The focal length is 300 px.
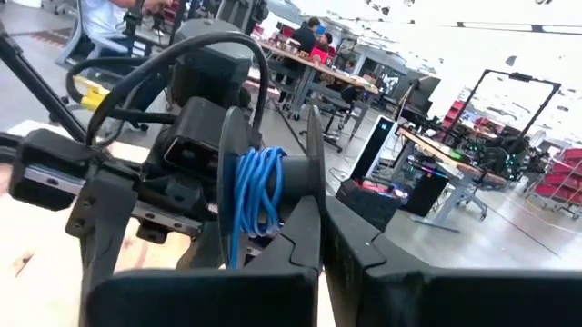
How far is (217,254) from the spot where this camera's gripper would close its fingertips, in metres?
0.122

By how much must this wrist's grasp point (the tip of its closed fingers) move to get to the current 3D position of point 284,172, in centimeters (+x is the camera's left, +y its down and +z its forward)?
(1.3, -1.4, 1.0)

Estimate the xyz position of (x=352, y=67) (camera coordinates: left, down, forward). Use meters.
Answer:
(-1.121, -1.683, 5.260)

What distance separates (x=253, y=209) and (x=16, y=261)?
1.413 ft

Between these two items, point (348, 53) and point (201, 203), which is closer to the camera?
point (201, 203)

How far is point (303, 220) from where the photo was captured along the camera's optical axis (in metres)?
0.081

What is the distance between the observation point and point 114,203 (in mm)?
180

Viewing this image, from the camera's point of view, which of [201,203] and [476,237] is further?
[476,237]

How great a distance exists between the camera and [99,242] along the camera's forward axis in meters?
0.169

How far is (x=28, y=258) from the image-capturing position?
37.6 cm

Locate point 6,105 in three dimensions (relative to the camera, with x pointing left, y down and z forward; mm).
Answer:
(2144, -416, 2189)

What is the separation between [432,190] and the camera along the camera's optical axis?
320.8 cm

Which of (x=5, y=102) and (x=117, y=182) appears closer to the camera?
(x=117, y=182)

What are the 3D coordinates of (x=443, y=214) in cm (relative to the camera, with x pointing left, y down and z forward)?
(-172.5, 60.8, 327.2)

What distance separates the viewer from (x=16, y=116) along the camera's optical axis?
2108mm

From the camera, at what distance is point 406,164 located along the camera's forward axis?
3.486m

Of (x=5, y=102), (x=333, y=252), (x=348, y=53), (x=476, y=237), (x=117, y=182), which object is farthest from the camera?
(x=348, y=53)

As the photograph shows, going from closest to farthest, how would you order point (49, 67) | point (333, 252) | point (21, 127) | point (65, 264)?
1. point (333, 252)
2. point (65, 264)
3. point (21, 127)
4. point (49, 67)

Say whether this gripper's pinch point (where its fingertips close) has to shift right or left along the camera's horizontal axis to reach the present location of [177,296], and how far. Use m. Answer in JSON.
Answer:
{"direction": "left", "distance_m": 0.023}

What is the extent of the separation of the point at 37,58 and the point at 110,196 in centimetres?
406.9

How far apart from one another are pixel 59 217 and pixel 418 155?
3.609 metres

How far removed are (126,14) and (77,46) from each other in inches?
17.99

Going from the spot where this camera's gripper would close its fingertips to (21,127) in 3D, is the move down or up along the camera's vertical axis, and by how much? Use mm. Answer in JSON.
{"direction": "up", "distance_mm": 90}

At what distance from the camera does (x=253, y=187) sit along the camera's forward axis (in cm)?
11.5

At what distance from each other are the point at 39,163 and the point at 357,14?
5756 mm

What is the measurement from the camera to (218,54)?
0.220 metres

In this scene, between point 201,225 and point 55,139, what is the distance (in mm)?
107
